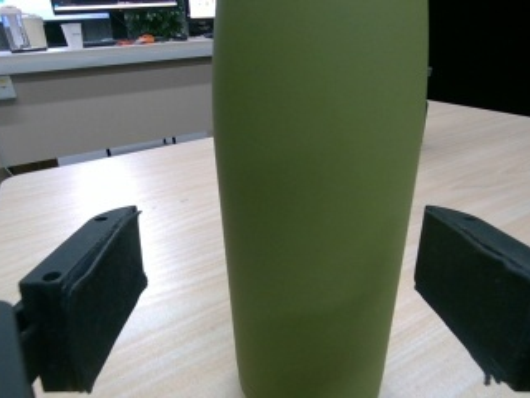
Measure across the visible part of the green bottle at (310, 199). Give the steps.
True span ≈ 6.2 cm
Edge pixels: (221, 199), (411, 199)
Span in pixels = 411 − 221 = 190 px
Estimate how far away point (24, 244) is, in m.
0.324
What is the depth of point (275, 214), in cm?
11.0
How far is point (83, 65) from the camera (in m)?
1.428
